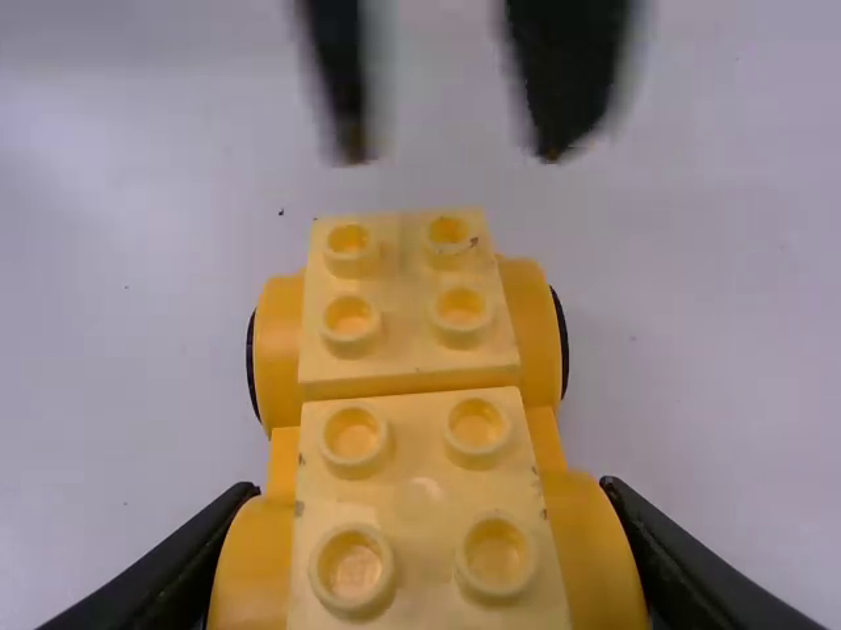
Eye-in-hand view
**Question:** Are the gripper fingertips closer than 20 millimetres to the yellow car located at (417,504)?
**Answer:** No

